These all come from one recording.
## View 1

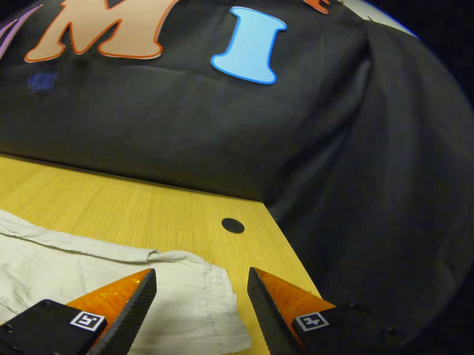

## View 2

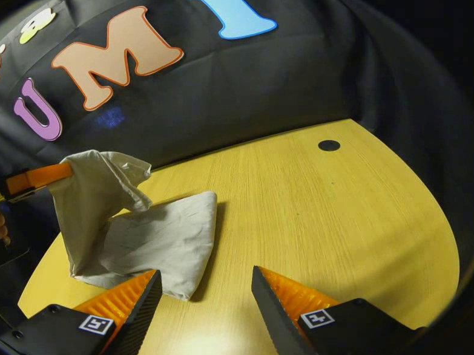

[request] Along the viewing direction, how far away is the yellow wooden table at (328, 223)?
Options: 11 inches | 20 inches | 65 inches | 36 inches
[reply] 11 inches
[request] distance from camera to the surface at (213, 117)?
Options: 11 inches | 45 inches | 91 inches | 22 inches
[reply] 22 inches
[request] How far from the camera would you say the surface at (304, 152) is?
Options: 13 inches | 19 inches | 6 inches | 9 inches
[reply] 19 inches
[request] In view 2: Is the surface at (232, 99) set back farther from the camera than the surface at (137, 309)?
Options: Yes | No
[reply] Yes
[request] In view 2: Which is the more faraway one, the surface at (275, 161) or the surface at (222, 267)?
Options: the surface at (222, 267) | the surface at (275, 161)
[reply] the surface at (275, 161)
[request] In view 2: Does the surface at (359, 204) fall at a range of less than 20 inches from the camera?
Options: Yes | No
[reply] Yes
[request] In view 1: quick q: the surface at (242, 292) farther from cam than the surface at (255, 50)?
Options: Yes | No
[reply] No
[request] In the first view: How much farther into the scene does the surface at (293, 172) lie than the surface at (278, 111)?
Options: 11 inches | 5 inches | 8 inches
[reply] 5 inches
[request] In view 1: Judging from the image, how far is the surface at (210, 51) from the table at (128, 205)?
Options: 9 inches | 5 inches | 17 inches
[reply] 17 inches
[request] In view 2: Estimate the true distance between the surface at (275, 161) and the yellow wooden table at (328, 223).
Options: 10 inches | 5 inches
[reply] 10 inches
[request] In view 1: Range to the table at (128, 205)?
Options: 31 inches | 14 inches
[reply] 14 inches
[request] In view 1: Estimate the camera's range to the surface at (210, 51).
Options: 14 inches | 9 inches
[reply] 14 inches
